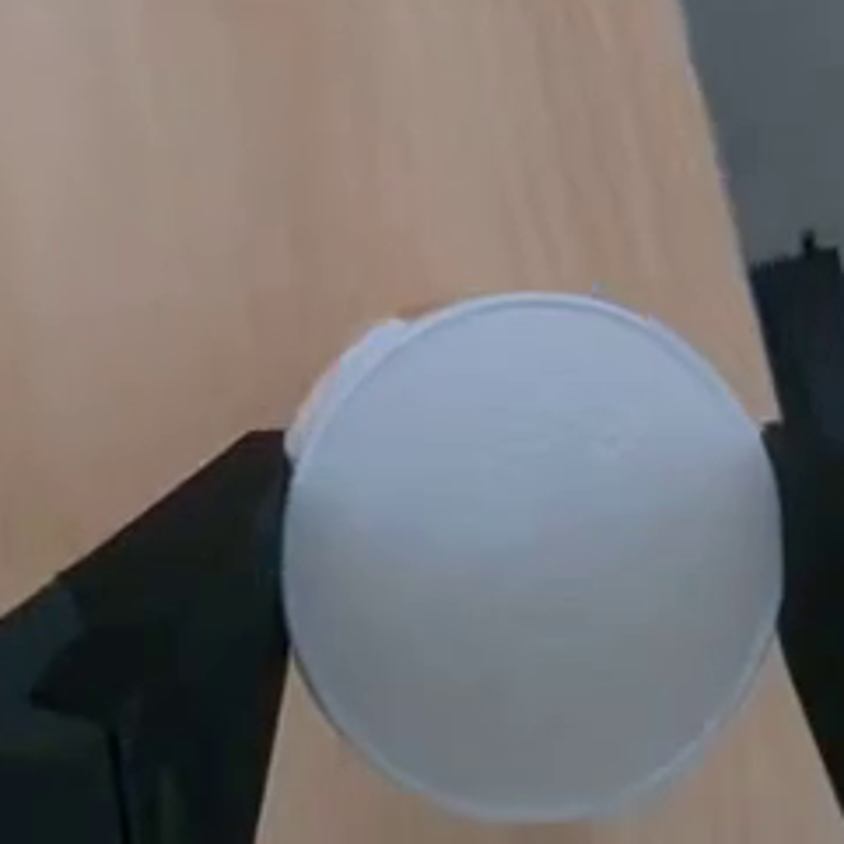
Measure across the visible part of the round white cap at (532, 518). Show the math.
True size ≈ 4.4 cm
Edges: (532, 295), (532, 817)
Apparent size = 817 − 295 = 522 px
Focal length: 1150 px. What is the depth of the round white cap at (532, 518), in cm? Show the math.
Distance from the camera = focal length × true size ÷ apparent size = 1150 × 4.4 ÷ 522 = 9.7 cm
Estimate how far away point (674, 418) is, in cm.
10.0
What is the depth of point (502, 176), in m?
0.179
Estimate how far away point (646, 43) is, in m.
0.183
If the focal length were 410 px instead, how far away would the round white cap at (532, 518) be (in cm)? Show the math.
Distance from the camera = focal length × true size ÷ apparent size = 410 × 4.4 ÷ 522 = 3.5 cm
